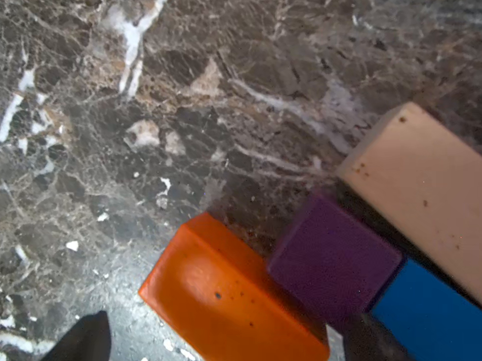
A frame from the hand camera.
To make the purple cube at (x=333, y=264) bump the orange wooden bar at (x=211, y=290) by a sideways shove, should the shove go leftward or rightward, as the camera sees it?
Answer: leftward
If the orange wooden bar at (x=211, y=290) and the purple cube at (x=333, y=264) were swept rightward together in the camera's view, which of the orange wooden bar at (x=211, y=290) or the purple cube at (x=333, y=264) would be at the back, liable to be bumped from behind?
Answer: the orange wooden bar
